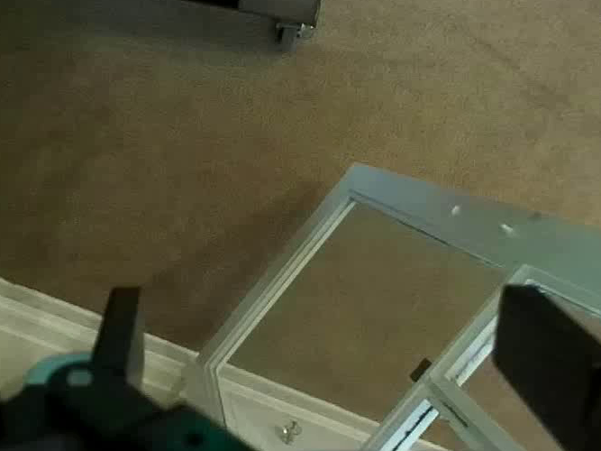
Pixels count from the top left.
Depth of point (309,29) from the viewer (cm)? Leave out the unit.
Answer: 110.4
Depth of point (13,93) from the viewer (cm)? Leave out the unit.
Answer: 103.3
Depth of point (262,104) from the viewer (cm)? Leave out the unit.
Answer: 111.6
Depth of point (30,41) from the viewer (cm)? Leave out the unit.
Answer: 102.1
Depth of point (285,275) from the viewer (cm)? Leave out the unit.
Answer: 103.7
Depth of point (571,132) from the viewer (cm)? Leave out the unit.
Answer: 122.9
